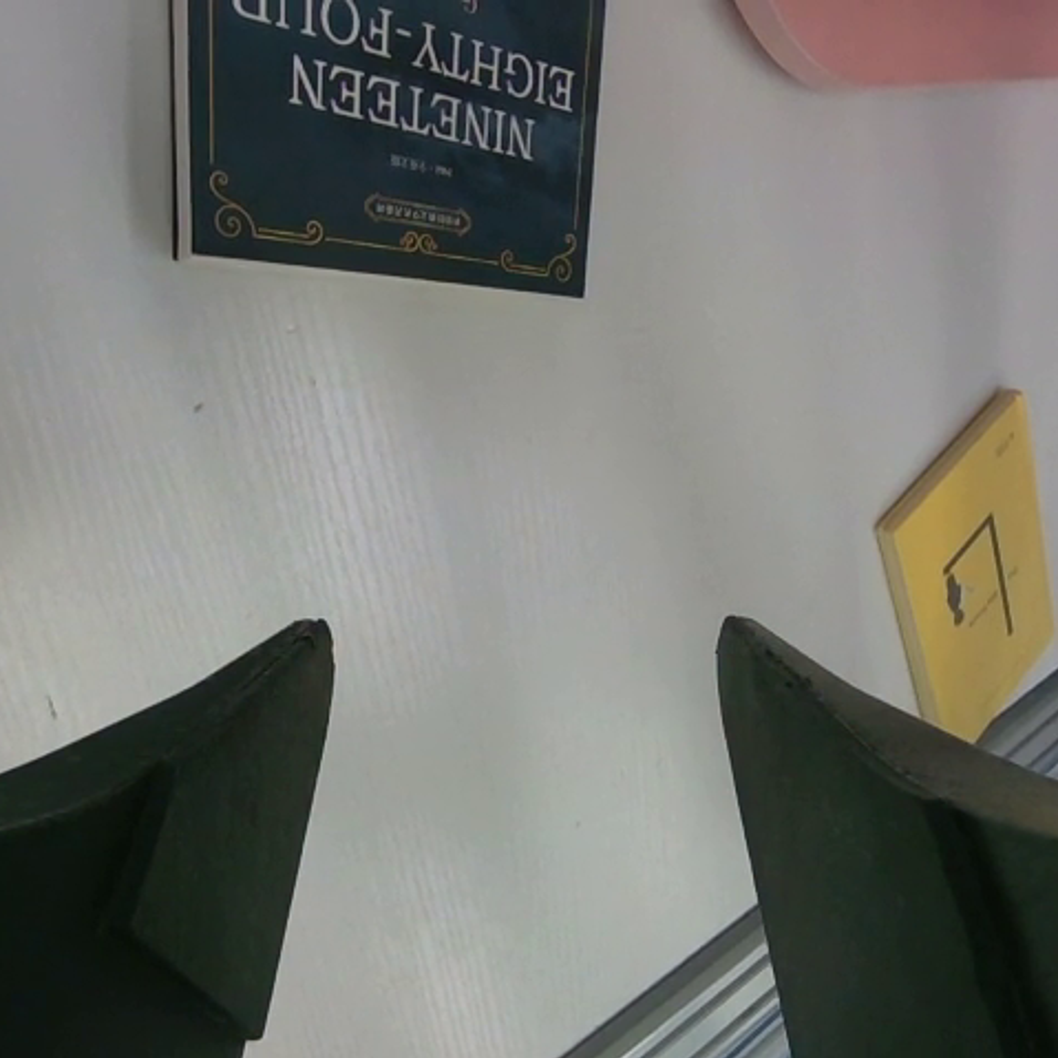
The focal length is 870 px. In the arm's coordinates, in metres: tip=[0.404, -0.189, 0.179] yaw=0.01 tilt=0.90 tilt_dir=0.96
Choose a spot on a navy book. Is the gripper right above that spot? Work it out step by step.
Navy book: pixel (396, 138)
Spot straight below the gripper: (231, 520)
Error right in the picture ≈ 0.050 m
Error up in the picture ≈ 0.118 m
Picture right, in the arm's axes = (cos(yaw), sin(yaw)) = (cos(0.01), sin(0.01)) = (1.000, 0.010)
Picture up, in the arm's axes = (-sin(yaw), cos(yaw)) = (-0.010, 1.000)
Move = error right × picture right + error up × picture up = 0.050 × (1.000, 0.010) + 0.118 × (-0.010, 1.000) = (0.049, 0.118) m
Goal = tip + move = (0.404, -0.189) + (0.049, 0.118) = (0.453, -0.071) m
Distance to move = √(0.049² + 0.118²) = 0.128 m
Lined up (within 0.02 m)? 0.128 ≥ 0.02, so no
